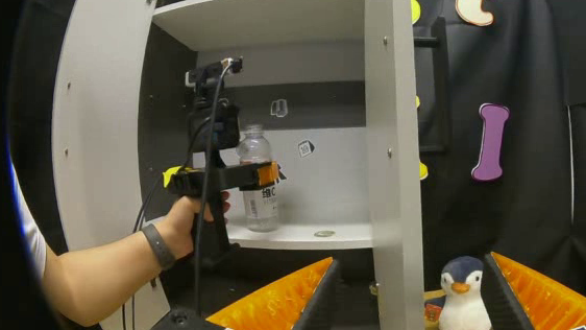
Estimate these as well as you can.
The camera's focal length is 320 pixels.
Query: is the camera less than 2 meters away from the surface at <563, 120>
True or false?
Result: true
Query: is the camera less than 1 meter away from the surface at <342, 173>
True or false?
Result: true
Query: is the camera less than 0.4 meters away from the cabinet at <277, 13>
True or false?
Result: false
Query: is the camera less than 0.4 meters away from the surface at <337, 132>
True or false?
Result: false
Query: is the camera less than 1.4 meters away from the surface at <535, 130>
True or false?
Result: true
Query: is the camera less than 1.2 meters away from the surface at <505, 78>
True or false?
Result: true
